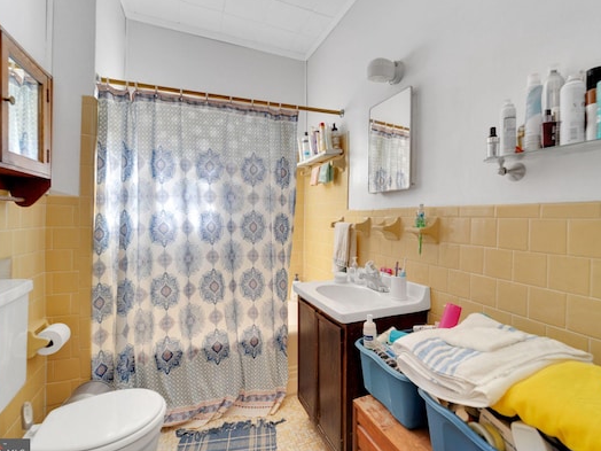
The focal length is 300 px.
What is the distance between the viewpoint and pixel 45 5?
65.6 inches

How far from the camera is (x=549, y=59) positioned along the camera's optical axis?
993mm

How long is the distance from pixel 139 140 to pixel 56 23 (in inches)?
28.8

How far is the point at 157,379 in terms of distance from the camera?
76.9 inches

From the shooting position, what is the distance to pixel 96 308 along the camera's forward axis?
72.4 inches

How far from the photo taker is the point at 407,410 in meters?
1.00

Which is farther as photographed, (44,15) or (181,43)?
(181,43)

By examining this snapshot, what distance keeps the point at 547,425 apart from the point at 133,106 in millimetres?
2254

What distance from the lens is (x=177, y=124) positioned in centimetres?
191

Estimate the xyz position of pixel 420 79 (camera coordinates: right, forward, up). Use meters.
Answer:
(0.66, 1.57, 0.79)

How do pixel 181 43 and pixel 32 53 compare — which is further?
pixel 181 43

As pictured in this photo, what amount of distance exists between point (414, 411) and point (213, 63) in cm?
305

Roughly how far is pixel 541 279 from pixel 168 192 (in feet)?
6.40

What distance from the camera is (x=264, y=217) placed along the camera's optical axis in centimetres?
208

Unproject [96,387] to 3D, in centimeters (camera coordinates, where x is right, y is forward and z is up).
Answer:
(-113, 176, -90)

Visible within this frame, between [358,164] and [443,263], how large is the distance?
1006 mm

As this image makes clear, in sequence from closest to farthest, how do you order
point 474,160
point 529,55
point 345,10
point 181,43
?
point 529,55 < point 474,160 < point 345,10 < point 181,43

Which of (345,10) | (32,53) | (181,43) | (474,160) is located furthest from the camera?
(181,43)

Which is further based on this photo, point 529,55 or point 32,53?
point 32,53

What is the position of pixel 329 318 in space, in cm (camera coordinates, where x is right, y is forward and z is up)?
(15, 150, -46)

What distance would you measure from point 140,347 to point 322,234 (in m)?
1.56

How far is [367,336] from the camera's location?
1279mm

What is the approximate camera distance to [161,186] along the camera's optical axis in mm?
1906
